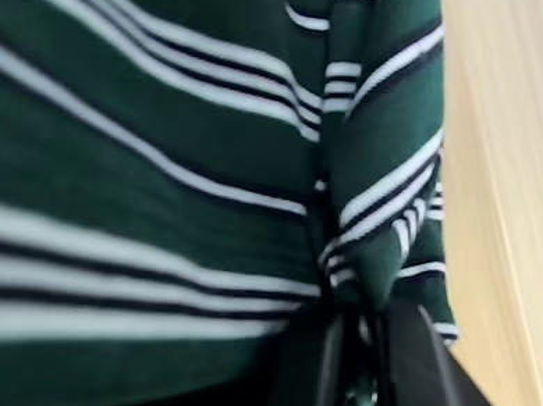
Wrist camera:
Question: How far off is the spot at pixel column 123, row 106 from whoever took this picture?
Answer: around 9.7 centimetres

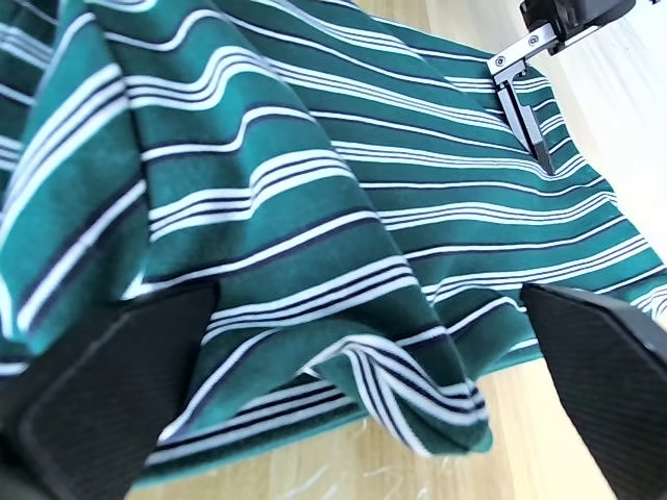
Question: How far off is the spot at pixel column 190, row 90 from whoever took this picture?
Answer: around 12.7 centimetres

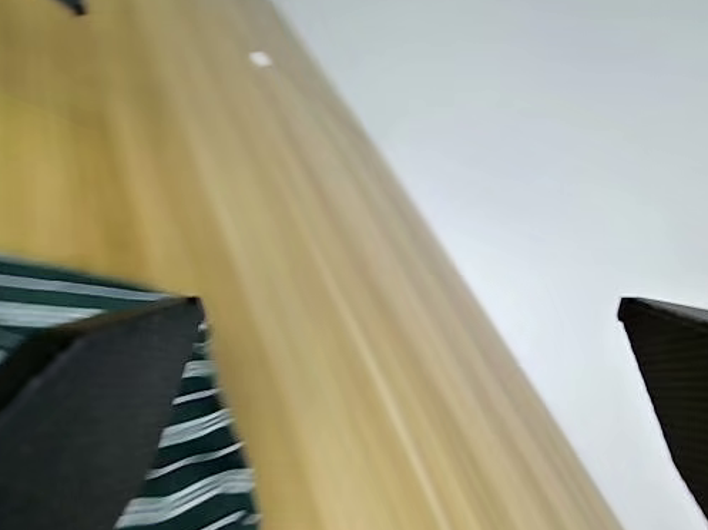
Question: How far off is the spot at pixel column 7, row 314 from whoever took this picture?
Answer: around 21.5 centimetres

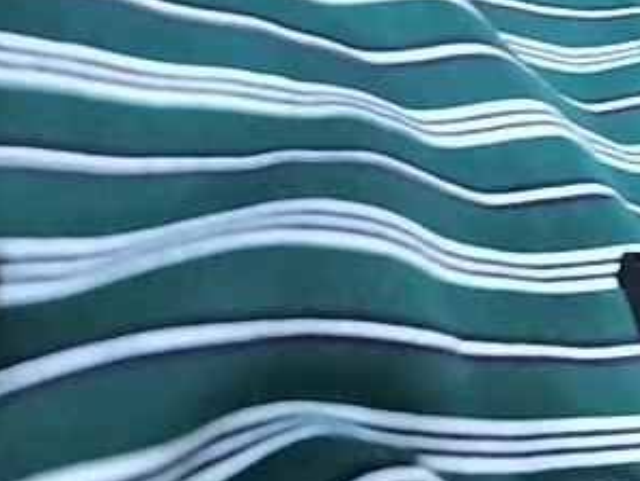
Question: How far off is the spot at pixel column 320, row 249 from whoever took this picture?
Answer: around 13.3 centimetres

